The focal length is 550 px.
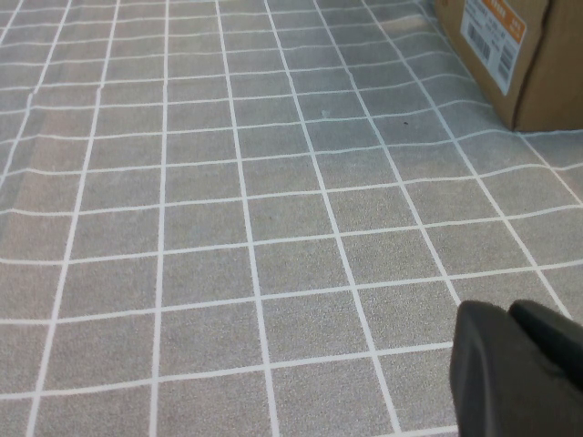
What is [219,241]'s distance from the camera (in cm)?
29.9

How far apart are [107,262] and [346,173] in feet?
0.492

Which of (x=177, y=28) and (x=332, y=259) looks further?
(x=177, y=28)

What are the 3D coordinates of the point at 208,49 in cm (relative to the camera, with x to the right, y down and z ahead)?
(-6.7, -15.2, 46.4)

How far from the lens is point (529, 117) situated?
1.219 ft

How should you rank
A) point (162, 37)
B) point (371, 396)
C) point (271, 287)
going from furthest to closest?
point (162, 37)
point (271, 287)
point (371, 396)

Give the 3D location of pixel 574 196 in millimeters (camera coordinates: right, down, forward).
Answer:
(167, -20, 325)

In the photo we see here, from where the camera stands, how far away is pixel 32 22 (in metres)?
0.509

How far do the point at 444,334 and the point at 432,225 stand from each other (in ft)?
0.243

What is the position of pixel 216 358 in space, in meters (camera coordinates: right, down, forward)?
(-0.032, 0.057, 0.246)

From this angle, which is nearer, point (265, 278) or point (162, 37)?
point (265, 278)

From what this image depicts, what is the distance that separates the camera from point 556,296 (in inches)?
10.67

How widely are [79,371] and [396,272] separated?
156mm

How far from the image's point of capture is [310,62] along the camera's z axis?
0.447 m

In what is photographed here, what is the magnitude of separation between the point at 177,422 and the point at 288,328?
0.064 meters

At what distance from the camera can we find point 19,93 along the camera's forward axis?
41.6cm

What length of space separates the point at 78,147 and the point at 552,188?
296 mm

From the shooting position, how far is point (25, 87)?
0.422 meters

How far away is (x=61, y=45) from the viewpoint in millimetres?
474

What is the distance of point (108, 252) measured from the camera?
29.4 centimetres

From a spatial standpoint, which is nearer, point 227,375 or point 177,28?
point 227,375

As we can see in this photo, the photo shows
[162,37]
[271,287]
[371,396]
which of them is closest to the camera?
[371,396]

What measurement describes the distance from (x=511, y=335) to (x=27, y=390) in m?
0.212
